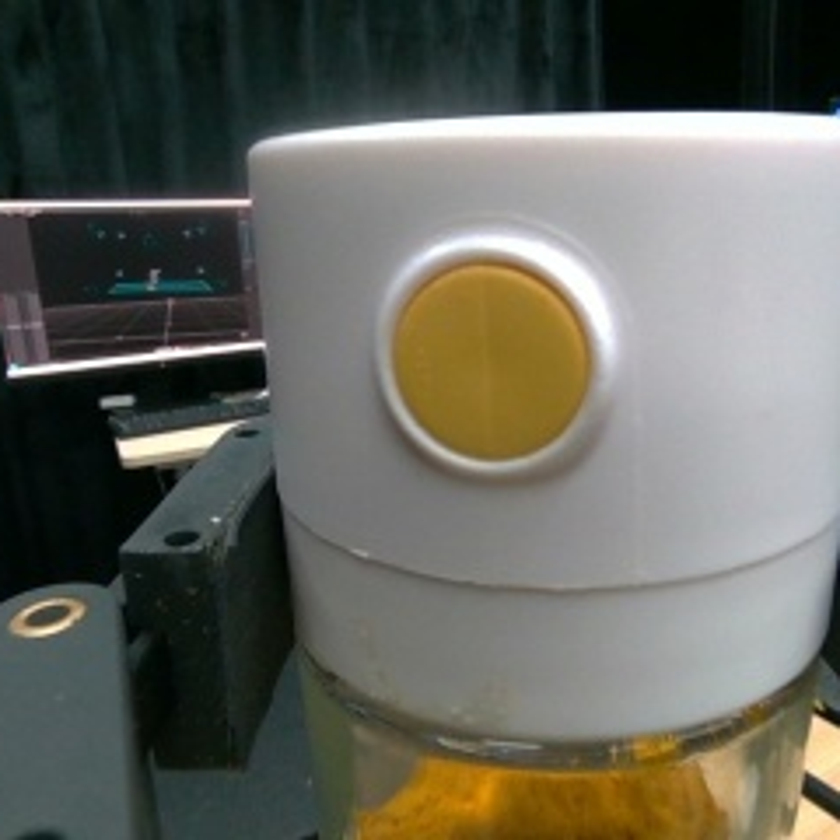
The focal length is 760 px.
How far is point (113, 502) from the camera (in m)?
1.754
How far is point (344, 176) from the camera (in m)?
0.059
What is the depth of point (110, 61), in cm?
161.1
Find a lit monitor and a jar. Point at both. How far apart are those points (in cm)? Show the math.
Lit monitor: at (117, 278), depth ≈ 153.7 cm
Jar: at (565, 435), depth ≈ 5.9 cm
Offset across the image ≈ 77.2 cm
Depth offset = 153.7 - 5.9 = 147.8 cm
Total distance = sqrt(offset across the image^2 + depth offset^2) = sqrt(77.2^2 + 147.8^2) = 166.7 cm
